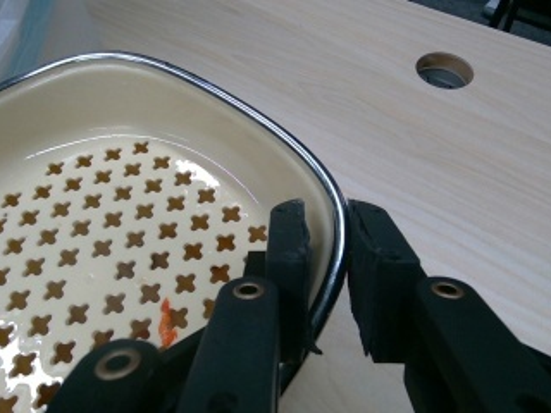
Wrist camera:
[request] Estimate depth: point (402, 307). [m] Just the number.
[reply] 0.077
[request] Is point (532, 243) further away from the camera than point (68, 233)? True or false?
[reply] true
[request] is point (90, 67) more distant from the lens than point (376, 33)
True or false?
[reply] false
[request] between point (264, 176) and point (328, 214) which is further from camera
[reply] point (264, 176)
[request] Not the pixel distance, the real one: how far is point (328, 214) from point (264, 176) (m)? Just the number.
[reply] 0.048
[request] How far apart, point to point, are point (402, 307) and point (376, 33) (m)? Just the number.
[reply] 0.340
